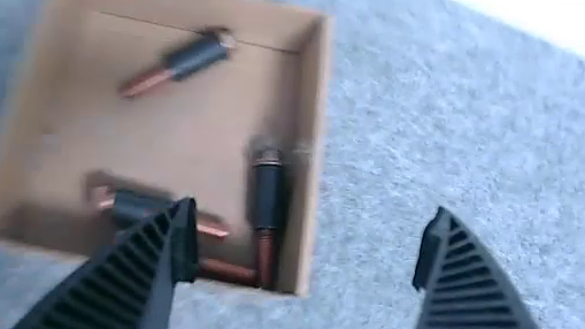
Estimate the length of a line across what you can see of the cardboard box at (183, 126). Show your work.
Actual size ≈ 15.1 cm
Edges: (9, 95), (321, 151)
Apparent size = √((321 - 9)² + (151 - 95)²) = 317 px
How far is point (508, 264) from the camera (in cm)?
29.8
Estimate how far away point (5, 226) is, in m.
0.260
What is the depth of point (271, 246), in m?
0.272
